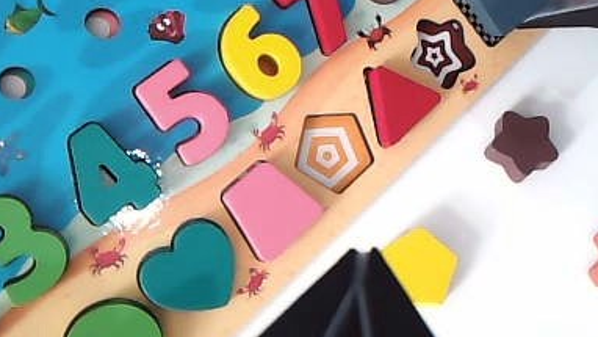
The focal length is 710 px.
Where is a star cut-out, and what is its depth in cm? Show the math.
Location: (523, 149)
Opposite edges: (498, 122), (548, 164)
Size in pixels = √((548 - 498)² + (164 - 122)²) = 65 px
Actual size ≈ 3.1 cm
Distance = focal length · actual size / size in pixels = 710 · 3.1 / 65 = 33.9 cm
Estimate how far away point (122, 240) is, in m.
0.28
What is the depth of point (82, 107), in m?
0.28
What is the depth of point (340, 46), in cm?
31.9
